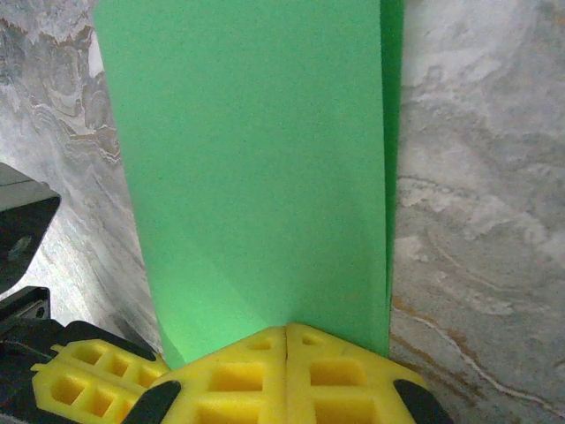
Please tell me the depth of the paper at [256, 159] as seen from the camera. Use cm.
8.9 centimetres.
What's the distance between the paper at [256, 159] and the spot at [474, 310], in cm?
I get 5.8 centimetres.
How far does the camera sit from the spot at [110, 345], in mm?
That's 143 millimetres.
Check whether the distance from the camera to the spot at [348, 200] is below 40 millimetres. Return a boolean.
false
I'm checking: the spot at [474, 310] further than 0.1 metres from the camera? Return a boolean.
false
